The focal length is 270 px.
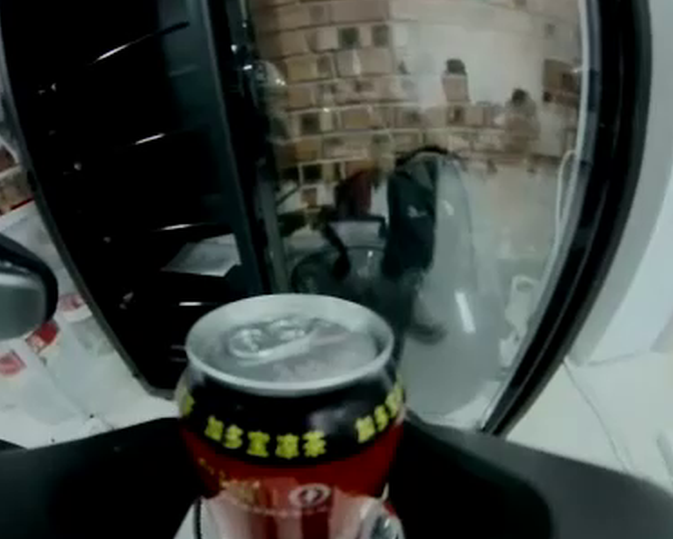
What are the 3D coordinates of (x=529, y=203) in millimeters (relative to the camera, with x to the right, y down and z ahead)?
(541, -189, 702)

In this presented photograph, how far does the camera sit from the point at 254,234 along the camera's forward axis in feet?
0.811

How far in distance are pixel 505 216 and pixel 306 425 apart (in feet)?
2.773

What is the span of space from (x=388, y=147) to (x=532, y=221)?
0.475 metres

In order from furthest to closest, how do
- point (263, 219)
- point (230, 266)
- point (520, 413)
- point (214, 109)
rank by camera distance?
point (230, 266), point (520, 413), point (263, 219), point (214, 109)

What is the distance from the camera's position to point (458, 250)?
491 millimetres

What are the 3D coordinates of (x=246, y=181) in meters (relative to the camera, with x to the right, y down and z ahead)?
(-0.076, -0.078, 0.225)

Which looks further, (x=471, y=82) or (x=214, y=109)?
(x=471, y=82)

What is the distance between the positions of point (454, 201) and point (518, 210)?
1.111 feet

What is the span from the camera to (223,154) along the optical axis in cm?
20.7

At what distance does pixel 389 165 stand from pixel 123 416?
0.887 m

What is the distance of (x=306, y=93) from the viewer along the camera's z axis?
56.5cm

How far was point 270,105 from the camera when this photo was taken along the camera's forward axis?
572 mm

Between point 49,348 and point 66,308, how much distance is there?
0.140 m

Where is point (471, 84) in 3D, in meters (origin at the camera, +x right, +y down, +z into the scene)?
(0.322, -0.429, 0.558)

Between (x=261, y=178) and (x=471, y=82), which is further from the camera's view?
(x=471, y=82)

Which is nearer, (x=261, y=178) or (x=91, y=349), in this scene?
(x=261, y=178)

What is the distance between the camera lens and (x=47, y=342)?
420 mm

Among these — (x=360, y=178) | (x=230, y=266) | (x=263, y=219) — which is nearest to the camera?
(x=263, y=219)

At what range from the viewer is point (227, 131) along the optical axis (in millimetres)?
198

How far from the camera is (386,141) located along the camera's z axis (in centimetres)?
63.0

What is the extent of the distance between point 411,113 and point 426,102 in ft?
0.138

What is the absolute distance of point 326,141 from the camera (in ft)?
2.053
